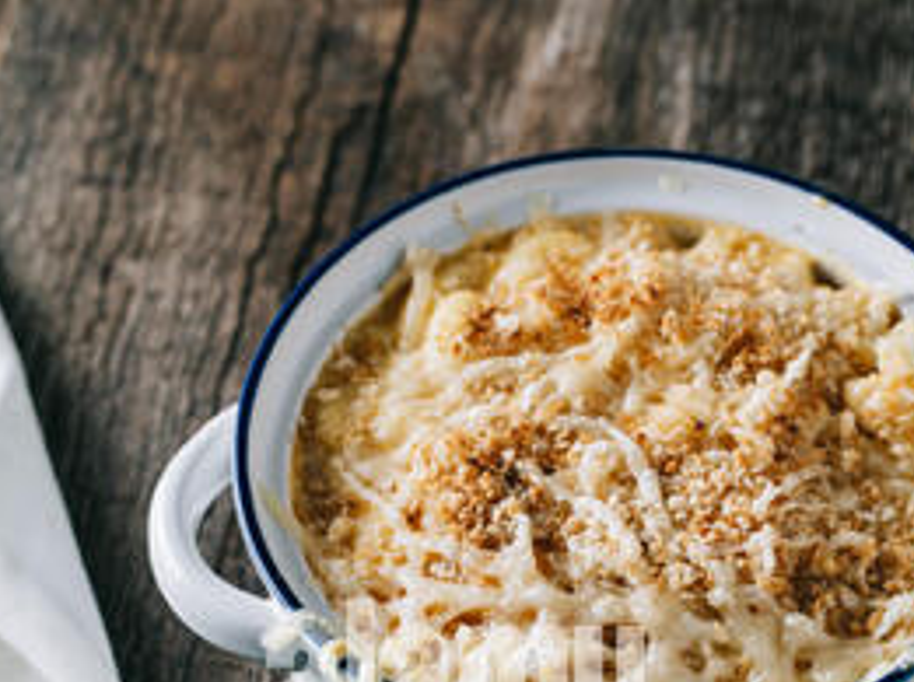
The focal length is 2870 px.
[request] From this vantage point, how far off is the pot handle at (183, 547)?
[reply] 56.3 cm
